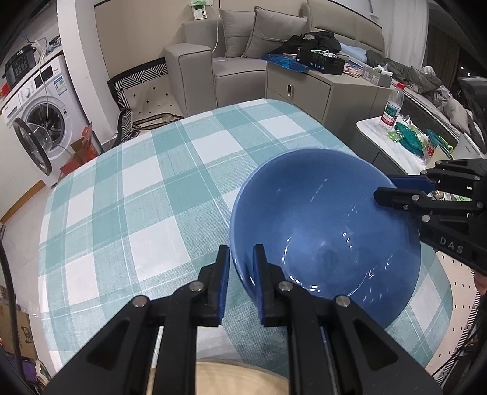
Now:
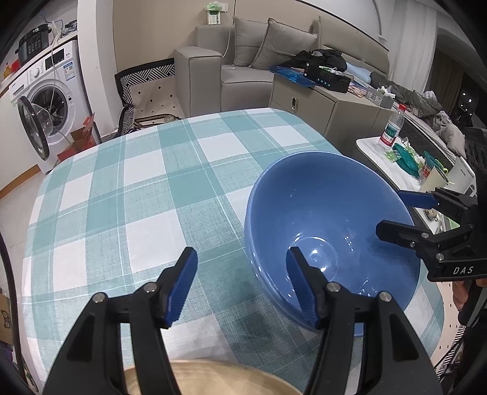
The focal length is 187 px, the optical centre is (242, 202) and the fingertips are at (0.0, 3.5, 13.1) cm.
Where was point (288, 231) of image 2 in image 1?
[281, 230]
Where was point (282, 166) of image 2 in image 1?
[269, 167]
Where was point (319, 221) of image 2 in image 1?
[313, 218]
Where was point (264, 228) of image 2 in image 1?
[254, 230]
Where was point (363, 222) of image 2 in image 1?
[361, 217]
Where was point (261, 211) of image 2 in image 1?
[250, 214]
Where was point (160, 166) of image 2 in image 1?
[157, 173]
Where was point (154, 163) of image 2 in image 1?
[150, 170]
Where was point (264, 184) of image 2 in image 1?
[251, 187]
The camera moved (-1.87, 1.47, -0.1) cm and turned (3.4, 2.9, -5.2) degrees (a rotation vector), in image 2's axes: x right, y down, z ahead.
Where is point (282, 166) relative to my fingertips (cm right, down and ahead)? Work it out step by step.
Match in image 1: (269, 167)
Lens distortion: too large to triangulate
Estimated depth ≈ 16.0 cm
Right of the camera ≈ 3.6 cm
Down from the camera ≈ -3.2 cm
From the fingertips = (right, down, depth) - fingertips = (3.6, -3.2, 16.0) - (0.0, 3.5, 13.1) = (3.6, -6.7, 2.9) cm
If I closed now, would that point be between the fingertips? no
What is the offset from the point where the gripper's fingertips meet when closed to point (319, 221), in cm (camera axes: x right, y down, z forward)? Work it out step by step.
Match in image 1: (313, 218)
Lens distortion: too large to triangulate
Estimated depth ≈ 19.8 cm
Right of the camera ≈ 8.7 cm
Down from the camera ≈ 2.2 cm
From the fingertips = (right, down, depth) - fingertips = (8.7, 2.2, 19.8) - (0.0, 3.5, 13.1) = (8.7, -1.3, 6.7) cm
If I closed now, would that point be between the fingertips? no
